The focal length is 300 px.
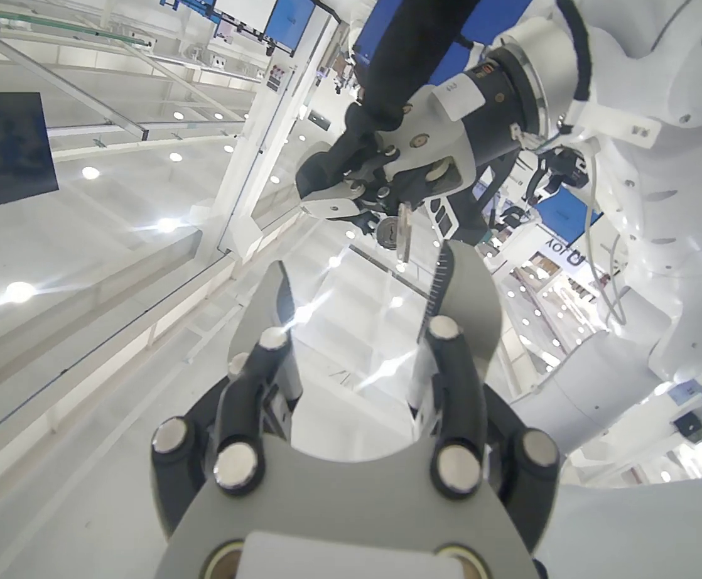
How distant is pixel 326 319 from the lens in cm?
637.8

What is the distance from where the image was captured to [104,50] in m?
4.983

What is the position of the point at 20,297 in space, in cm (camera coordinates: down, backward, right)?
(16.1, -404.9, -489.9)

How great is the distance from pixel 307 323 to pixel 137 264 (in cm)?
328.6

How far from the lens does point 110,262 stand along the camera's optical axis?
473.8cm

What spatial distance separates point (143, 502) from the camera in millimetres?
3851

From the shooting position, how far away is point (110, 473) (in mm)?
3909

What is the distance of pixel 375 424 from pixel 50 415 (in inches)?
188.38

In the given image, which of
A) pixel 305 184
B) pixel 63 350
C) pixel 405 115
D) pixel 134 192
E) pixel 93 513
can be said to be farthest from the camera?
pixel 134 192

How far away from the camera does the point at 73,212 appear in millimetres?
4795

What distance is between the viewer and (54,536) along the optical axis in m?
3.339

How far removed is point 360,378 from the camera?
5.855 metres

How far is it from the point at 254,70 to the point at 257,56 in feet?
1.637

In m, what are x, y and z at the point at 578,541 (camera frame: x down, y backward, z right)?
(0.210, -0.254, 0.189)

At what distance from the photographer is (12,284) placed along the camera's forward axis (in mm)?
4003

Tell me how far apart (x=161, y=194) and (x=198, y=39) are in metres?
3.578

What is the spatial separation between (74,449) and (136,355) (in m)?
1.448

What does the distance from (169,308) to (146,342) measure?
2.251 ft

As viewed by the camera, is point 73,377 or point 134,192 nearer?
point 73,377

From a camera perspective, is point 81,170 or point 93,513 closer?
point 93,513

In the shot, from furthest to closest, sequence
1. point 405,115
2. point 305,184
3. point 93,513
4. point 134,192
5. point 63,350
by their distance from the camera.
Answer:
point 134,192 > point 63,350 > point 93,513 > point 305,184 > point 405,115

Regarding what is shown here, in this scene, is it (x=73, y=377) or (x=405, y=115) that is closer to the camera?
(x=405, y=115)

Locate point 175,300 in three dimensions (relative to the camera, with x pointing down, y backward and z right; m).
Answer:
(0.205, -4.943, -2.908)
